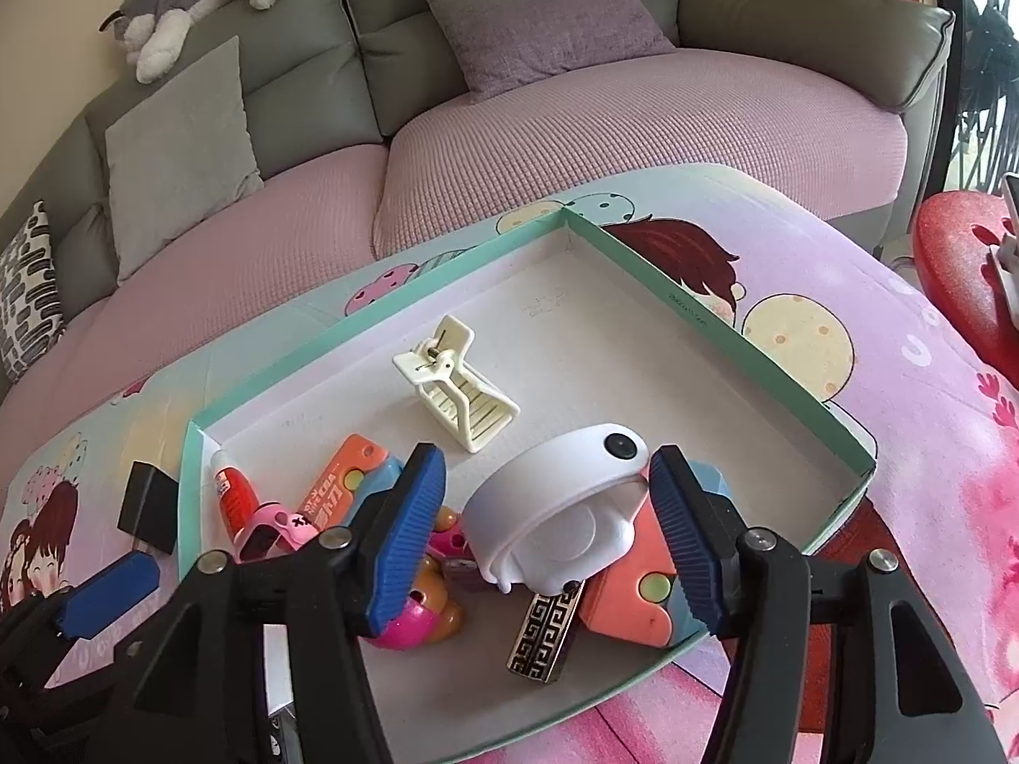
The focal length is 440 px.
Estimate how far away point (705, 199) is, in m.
0.301
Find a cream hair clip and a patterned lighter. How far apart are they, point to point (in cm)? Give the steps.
Cream hair clip: at (460, 390), depth ≈ 18.9 cm
Patterned lighter: at (546, 638), depth ≈ 11.9 cm
Gap in the image plane ≈ 8.3 cm
Depth gap = 18.9 − 11.9 = 7.0 cm
Total distance = √(gap in the image plane² + depth gap²) = √(8.3² + 7.0²) = 10.9 cm
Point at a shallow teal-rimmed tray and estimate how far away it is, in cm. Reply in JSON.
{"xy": [721, 331], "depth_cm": 18.6}
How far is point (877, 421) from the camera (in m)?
0.153
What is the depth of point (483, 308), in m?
0.265
